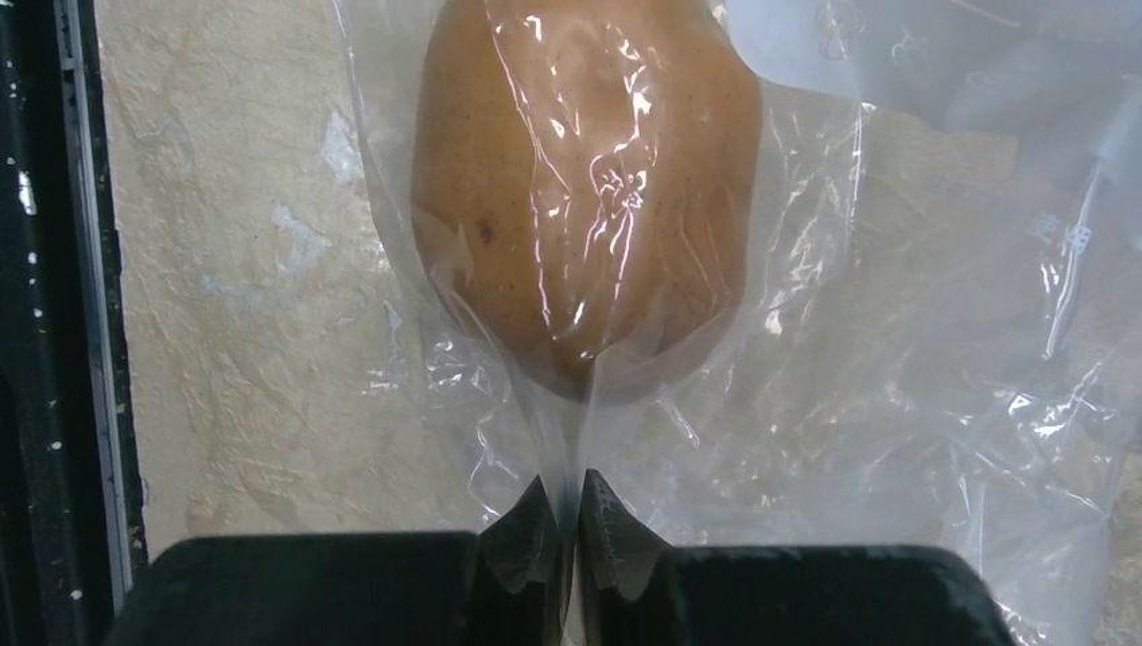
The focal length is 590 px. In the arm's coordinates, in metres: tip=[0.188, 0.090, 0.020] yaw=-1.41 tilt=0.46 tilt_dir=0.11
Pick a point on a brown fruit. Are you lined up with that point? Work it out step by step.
Brown fruit: at (589, 128)
Where the gripper would land: (570, 442)
Offset right in the picture: about 0.003 m
Offset up in the picture: about 0.081 m
Picture right, in the arm's axes = (cos(yaw), sin(yaw)) = (cos(-1.41), sin(-1.41)) = (0.160, -0.987)
Picture up, in the arm's axes = (-sin(yaw), cos(yaw)) = (0.987, 0.160)
Move = offset right * picture right + offset up * picture up = 0.003 * (0.160, -0.987) + 0.081 * (0.987, 0.160) = (0.080, 0.010) m
New position = tip + move = (0.188, 0.090) + (0.080, 0.010) = (0.268, 0.100) m
Distance to move = sqrt(0.080^2 + 0.010^2) = 0.081 m
Lined up (within 0.02 m)? 0.081 >= 0.02, so no
